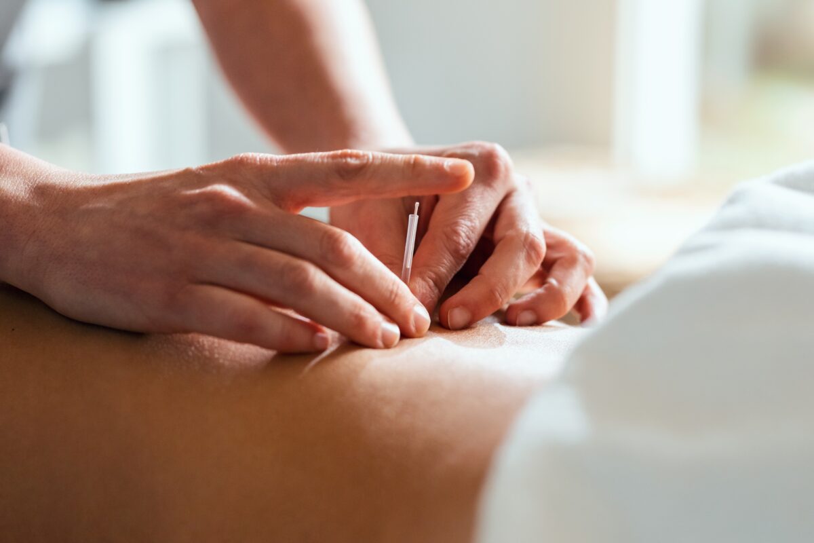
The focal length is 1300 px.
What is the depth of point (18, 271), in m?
0.444
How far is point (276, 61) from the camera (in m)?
0.648
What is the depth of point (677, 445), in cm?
33.3
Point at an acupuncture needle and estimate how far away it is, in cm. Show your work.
Position in the image: (410, 245)
Opposite edges: (404, 282), (416, 202)
Apparent size = sqrt((416 - 404)^2 + (282 - 202)^2) = 81 px
Physical size ≈ 3.0 cm
Depth = focal length * physical size / apparent size = 1300 * 3.0 / 81 = 48.1 cm
